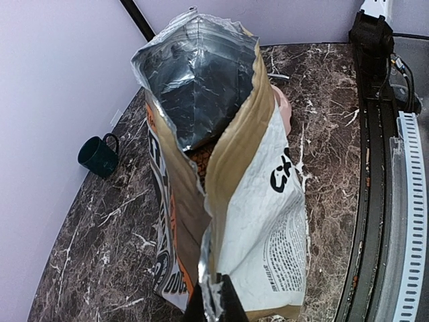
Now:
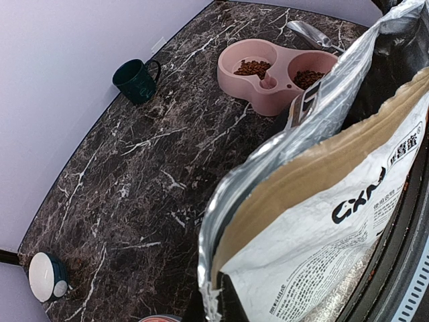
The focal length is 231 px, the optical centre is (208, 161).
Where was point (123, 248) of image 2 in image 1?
[113, 310]
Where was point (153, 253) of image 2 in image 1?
[139, 310]
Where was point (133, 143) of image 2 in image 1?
[106, 213]
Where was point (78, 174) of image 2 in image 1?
[66, 250]
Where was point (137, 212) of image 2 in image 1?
[119, 275]
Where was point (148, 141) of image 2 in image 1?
[118, 209]
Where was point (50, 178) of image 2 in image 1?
[43, 258]
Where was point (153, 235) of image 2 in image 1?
[136, 293]
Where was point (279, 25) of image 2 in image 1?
hidden
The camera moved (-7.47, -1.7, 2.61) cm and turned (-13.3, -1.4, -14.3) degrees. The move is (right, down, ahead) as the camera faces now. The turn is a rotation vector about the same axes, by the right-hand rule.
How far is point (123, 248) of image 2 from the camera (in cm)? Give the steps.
Same point in image 1: (113, 310)
Lens distortion: too large to triangulate
Depth ≈ 40.7 cm
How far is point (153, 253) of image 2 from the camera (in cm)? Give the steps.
Same point in image 1: (139, 310)
Lens distortion: too large to triangulate
Depth ≈ 38.7 cm
